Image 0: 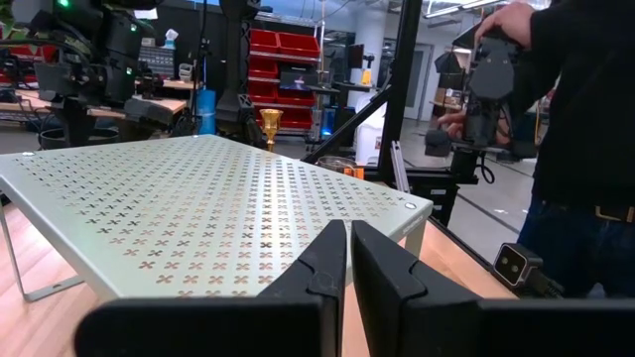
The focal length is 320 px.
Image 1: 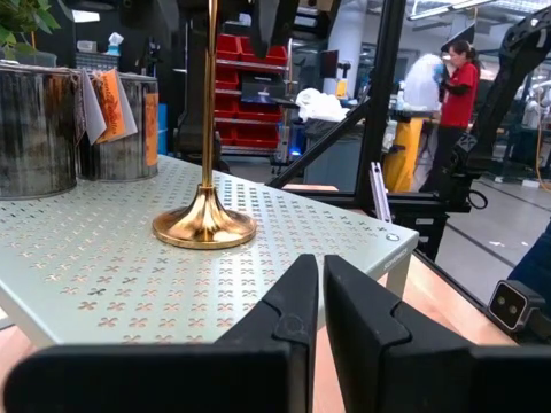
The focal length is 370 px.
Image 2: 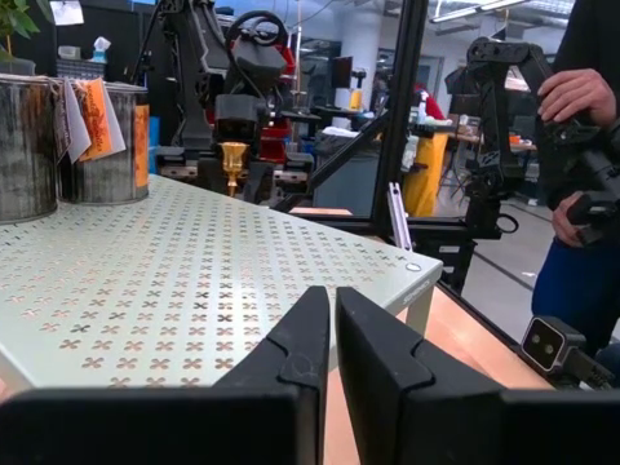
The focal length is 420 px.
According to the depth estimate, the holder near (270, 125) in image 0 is 686 mm from the camera.
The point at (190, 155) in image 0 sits 335 mm from the camera.
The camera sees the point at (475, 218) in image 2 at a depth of 911 mm.
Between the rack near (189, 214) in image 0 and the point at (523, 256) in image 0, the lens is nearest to the rack near (189, 214) in image 0.
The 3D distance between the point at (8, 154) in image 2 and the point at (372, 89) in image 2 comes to 4444 mm.
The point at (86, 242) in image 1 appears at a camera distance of 216 mm.
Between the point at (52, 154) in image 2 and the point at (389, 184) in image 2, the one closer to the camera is the point at (52, 154) in image 2.
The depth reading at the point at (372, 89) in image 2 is 4378 mm.
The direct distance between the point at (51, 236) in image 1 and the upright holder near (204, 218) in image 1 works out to 88 mm.
